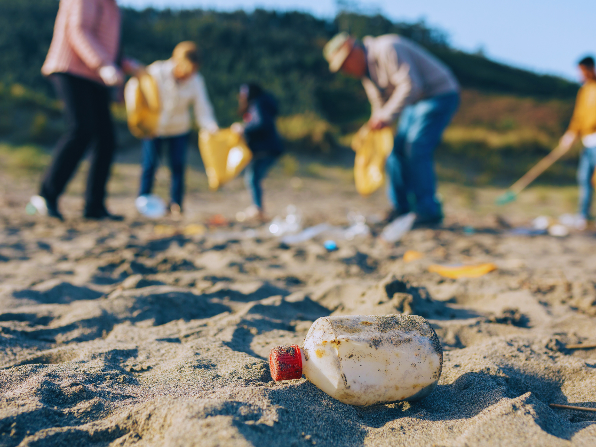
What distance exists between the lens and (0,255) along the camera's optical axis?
2.30 meters

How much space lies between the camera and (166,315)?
5.22 ft

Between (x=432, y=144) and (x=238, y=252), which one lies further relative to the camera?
(x=432, y=144)

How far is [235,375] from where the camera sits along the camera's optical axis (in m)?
1.16

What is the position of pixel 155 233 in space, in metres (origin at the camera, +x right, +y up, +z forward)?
(-1.02, -0.07, 3.11)

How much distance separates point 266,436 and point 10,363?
0.79 m

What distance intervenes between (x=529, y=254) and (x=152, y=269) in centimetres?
236

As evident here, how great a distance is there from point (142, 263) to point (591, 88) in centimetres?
411

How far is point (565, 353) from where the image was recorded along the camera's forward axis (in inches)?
53.9

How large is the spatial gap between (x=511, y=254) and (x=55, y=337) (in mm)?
2660

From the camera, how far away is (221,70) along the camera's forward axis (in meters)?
15.0

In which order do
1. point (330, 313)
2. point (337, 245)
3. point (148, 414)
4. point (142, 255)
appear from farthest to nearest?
point (337, 245) → point (142, 255) → point (330, 313) → point (148, 414)

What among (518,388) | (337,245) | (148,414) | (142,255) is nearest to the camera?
(148,414)

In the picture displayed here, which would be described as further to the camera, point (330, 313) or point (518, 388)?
point (330, 313)

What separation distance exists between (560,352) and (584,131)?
344cm

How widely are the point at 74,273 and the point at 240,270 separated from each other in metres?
0.79

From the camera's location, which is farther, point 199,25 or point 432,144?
point 199,25

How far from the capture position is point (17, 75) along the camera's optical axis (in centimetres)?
1164

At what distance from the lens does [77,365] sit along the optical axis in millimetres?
1173

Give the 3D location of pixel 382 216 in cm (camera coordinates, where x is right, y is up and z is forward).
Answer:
(83, 7, 432)

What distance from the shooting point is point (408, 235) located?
11.0 ft

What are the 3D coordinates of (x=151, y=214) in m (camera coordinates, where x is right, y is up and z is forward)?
(-1.28, 0.08, 3.80)

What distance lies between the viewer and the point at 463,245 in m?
3.06
